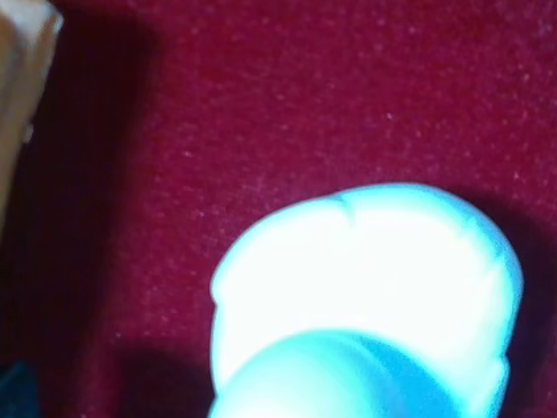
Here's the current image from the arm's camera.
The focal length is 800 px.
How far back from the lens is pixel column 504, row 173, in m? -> 0.126
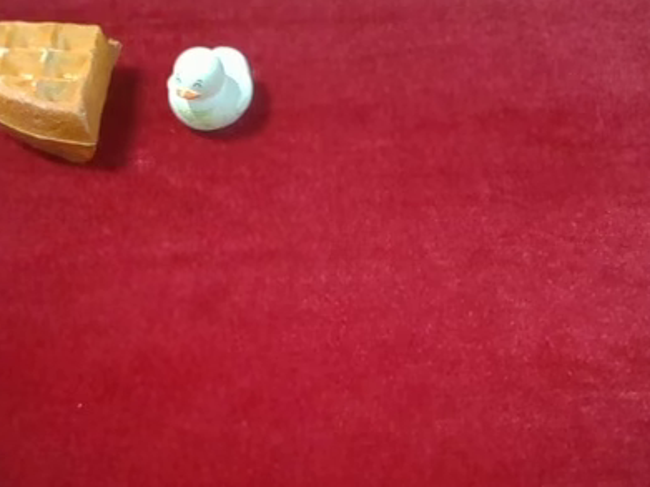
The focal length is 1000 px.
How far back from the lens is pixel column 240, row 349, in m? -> 0.451
